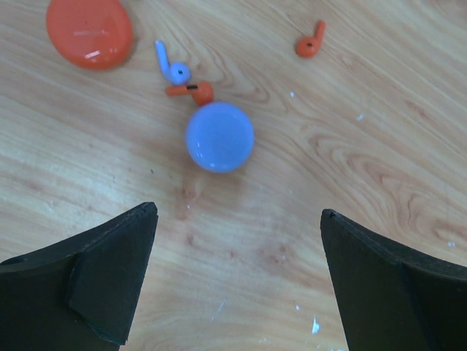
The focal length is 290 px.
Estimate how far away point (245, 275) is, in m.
0.237
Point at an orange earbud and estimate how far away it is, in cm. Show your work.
Position in the image: (309, 45)
Edges: (300, 55), (325, 29)
Size in pixels = √((325 - 300)² + (55 - 29)²) = 36 px
Real size ≈ 2.9 cm
Distance from the camera = focal length · real size / size in pixels = 290 · 2.9 / 36 = 23.4 cm
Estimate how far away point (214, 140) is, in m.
0.196
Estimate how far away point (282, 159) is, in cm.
23.0
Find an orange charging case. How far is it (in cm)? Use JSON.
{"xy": [90, 32], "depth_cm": 17.1}
